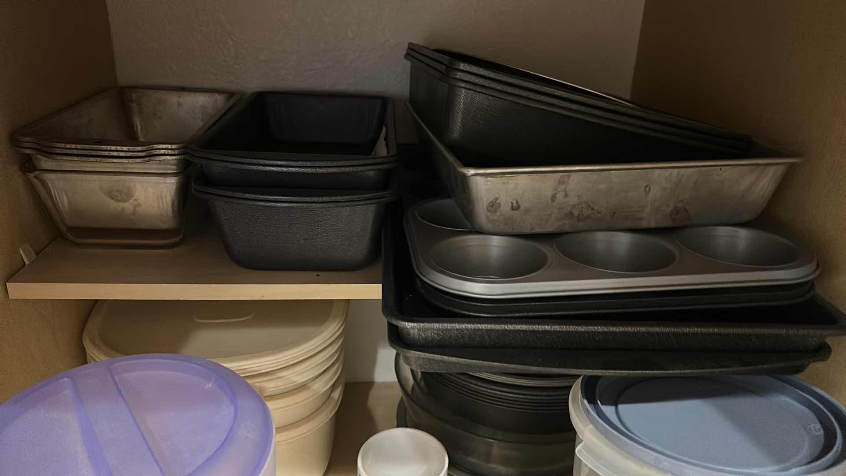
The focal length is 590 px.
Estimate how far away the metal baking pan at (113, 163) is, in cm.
69.7
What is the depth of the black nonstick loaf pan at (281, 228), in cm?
69.5
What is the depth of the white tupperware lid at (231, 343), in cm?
81.7
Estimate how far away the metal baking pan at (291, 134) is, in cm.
97.1
